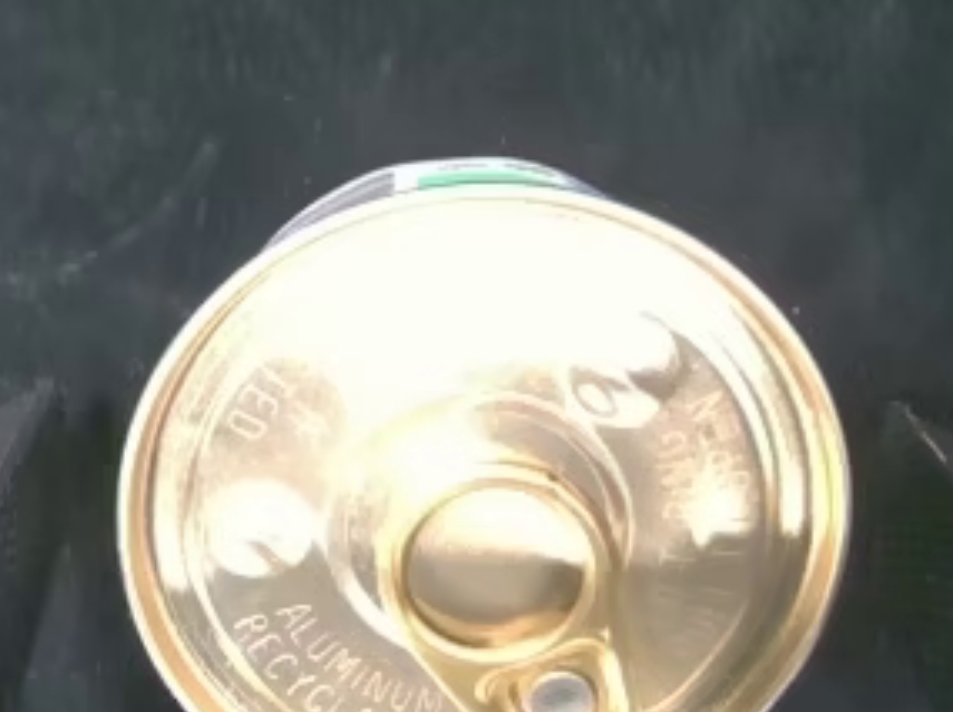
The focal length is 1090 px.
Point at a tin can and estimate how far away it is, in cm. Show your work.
Pixel: (483, 499)
Edge pixels: (168, 354), (796, 668)
Size in the image = sqrt((796 - 168)**2 + (668 - 354)**2) = 702 px
Actual size ~ 6.1 cm
Distance = focal length * actual size / size in the image = 1090 * 6.1 / 702 = 9.5 cm
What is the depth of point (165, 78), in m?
0.114
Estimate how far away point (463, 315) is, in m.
0.089
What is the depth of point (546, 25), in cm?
11.1
